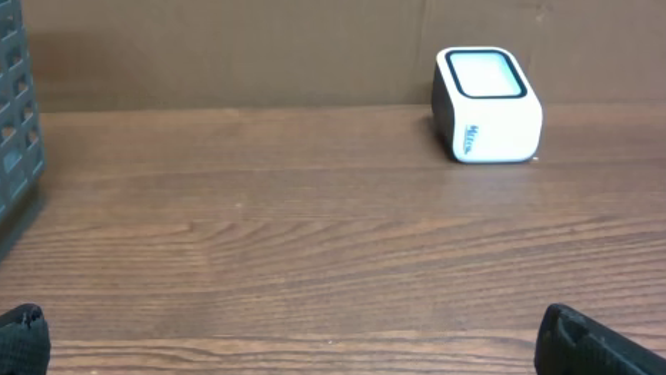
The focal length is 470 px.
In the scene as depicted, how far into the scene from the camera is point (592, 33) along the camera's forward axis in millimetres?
608

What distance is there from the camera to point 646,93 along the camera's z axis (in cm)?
65.8

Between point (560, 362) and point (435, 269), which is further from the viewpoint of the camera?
point (435, 269)

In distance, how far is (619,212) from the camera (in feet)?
1.42

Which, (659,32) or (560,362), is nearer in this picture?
(560,362)

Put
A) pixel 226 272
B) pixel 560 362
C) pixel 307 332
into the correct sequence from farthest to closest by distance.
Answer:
pixel 226 272 → pixel 307 332 → pixel 560 362

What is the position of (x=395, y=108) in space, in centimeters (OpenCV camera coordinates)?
(8.0, -10.5, 62.2)

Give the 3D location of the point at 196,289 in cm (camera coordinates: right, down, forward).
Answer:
(-9.9, 7.4, 33.1)

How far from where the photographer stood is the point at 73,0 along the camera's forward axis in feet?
1.74

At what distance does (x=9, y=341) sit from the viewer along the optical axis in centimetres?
7.1

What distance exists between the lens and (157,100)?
1.984 ft

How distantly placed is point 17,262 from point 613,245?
473 mm

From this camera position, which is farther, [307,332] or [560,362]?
[307,332]

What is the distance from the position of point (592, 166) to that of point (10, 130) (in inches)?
21.27

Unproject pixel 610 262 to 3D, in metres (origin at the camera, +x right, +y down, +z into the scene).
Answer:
(0.210, 0.057, 0.377)

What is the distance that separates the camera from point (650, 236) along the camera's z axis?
0.41 m

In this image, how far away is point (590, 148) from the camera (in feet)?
1.77

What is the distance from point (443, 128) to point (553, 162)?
0.383 feet

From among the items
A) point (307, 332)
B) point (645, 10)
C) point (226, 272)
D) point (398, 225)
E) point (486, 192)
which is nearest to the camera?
point (307, 332)

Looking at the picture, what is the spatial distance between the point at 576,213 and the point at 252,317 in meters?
0.30

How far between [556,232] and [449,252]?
0.324 ft

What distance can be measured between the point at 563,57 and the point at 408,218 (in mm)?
366

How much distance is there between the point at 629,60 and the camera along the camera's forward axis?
631mm
